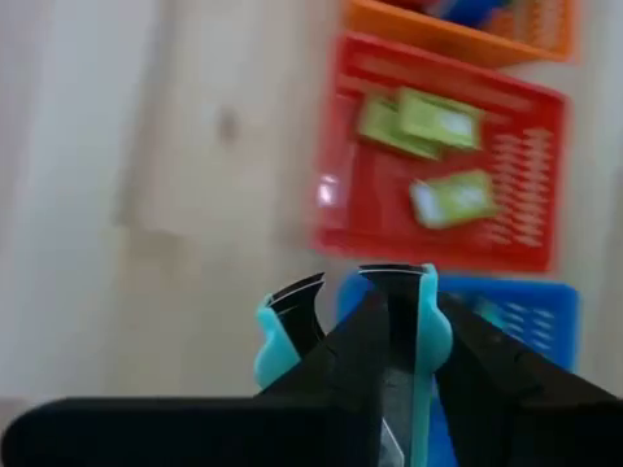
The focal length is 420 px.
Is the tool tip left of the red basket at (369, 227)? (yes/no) no
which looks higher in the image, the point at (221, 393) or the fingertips the fingertips
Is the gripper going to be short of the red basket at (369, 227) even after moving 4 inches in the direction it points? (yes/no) yes
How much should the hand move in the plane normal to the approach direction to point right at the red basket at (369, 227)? left: 0.5 inches, then down: 1.6 inches
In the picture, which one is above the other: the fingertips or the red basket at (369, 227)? the red basket at (369, 227)
